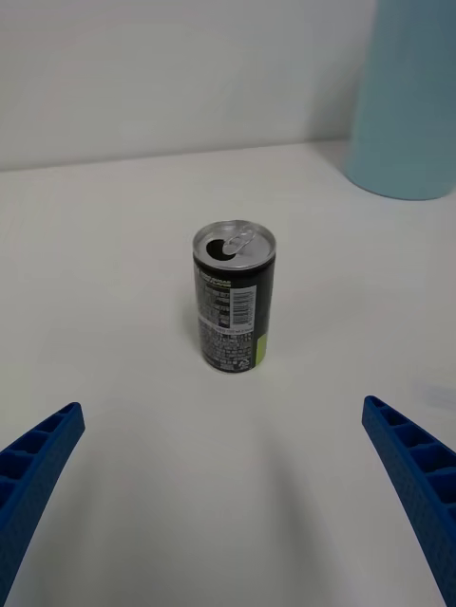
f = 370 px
Prompt: I need the actual distance from the point at column 138, row 515 to the point at column 132, row 469, not the on-screen one. Measure in cm.
Response: 2.8 centimetres

Prompt: Between the point at column 375, row 89 and the point at column 188, row 487, how far is it (cm)?
Response: 46.1 centimetres

Prompt: What's the distance between the point at column 240, row 232 and the aluminum can at column 234, row 297 (cm)?
Response: 4.4 centimetres

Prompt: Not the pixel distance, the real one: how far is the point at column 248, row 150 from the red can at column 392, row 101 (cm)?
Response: I don't see the red can anywhere in the frame.

